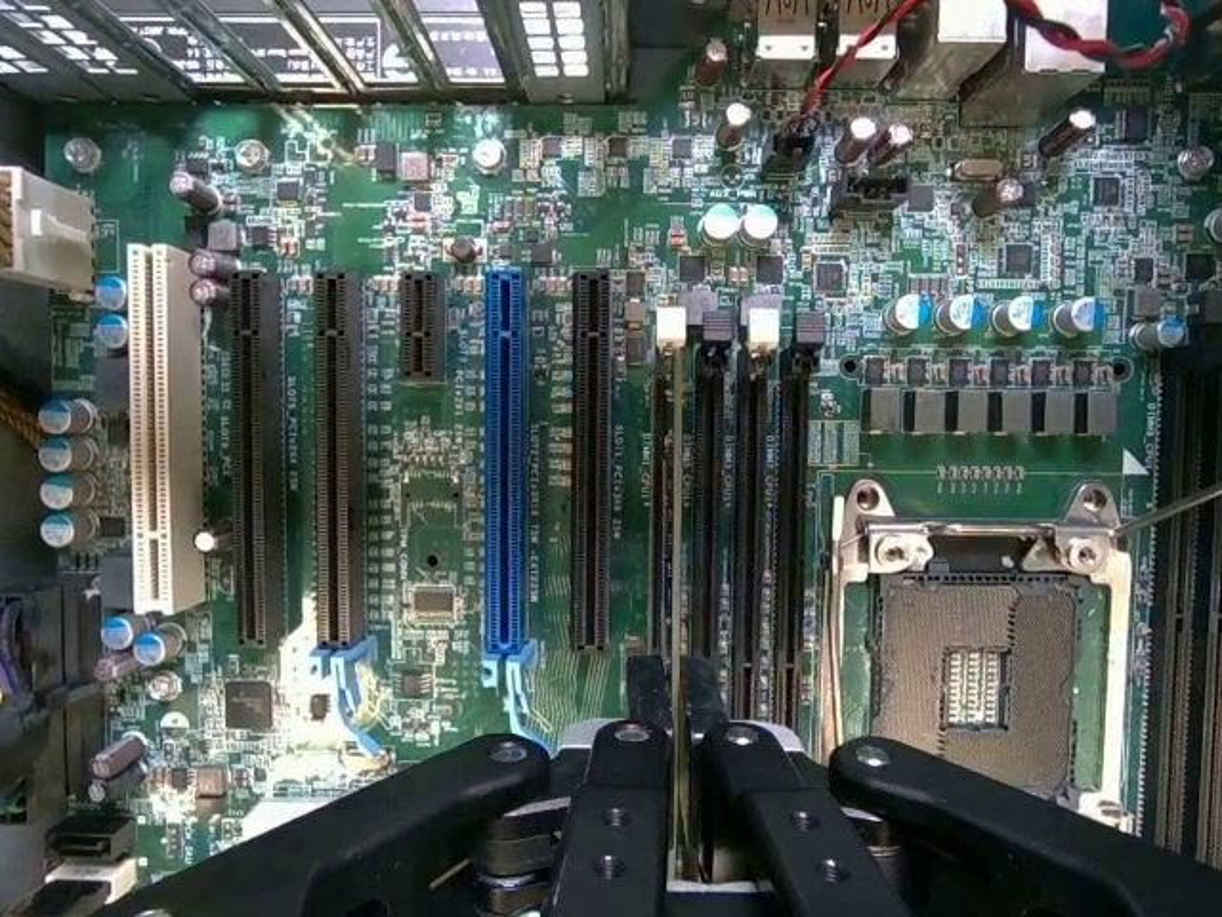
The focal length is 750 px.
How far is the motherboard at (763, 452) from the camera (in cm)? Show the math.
Actual span ≈ 26.8 cm
Endpoints: (50, 489), (1158, 433)
Span in pixels = √((1158 - 50)² + (489 - 433)²) = 1109 px
Depth = focal length · actual span / span in pixels = 750 · 26.8 / 1109 = 18.1 cm
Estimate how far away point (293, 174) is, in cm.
18.2
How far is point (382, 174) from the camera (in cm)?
18.1
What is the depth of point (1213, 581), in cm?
18.0
